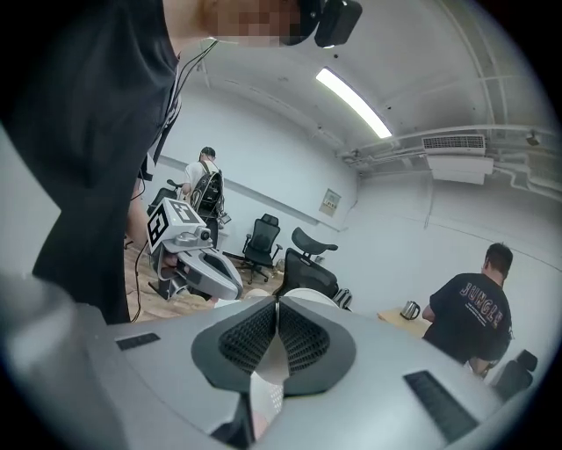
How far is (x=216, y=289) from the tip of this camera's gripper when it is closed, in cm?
10.2

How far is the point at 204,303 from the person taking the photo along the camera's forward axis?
1.336m

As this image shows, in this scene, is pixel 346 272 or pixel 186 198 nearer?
pixel 186 198

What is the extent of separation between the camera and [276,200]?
273.9 cm

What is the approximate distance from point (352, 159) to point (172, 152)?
3.784 metres

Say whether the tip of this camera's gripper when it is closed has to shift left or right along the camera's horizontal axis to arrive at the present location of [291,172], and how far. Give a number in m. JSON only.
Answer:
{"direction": "right", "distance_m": 0.277}

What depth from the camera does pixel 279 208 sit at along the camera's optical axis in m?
2.800

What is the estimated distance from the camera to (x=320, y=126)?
2044 millimetres

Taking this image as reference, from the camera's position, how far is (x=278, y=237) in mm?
2960

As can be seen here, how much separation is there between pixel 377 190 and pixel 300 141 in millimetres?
2097

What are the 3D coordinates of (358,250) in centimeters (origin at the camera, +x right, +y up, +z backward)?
(181.9, -46.8, -270.6)

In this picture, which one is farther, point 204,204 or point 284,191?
point 284,191

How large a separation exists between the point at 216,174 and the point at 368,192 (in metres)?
3.333

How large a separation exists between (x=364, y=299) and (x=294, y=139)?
3549 millimetres

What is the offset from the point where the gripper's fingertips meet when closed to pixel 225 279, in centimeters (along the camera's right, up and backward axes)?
(-6.9, -1.9, -7.1)

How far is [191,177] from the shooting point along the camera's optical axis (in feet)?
3.972

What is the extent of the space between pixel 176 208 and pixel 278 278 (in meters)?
2.788

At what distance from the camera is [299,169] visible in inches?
103.87

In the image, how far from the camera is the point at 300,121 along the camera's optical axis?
2257 millimetres

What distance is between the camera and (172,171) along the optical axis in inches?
79.47

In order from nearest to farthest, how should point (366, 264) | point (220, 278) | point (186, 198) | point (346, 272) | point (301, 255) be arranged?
1. point (220, 278)
2. point (301, 255)
3. point (186, 198)
4. point (366, 264)
5. point (346, 272)

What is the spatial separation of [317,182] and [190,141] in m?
2.730

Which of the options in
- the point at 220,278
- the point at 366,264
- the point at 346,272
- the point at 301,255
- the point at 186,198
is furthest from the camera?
the point at 346,272

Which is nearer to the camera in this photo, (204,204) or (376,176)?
(204,204)

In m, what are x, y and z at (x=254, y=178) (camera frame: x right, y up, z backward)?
(-0.459, 0.991, -2.443)

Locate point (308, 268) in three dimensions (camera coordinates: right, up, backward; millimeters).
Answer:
(246, -307, -1026)

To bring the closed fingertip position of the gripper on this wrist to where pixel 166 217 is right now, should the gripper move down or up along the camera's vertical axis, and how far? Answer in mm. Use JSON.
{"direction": "up", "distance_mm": 72}
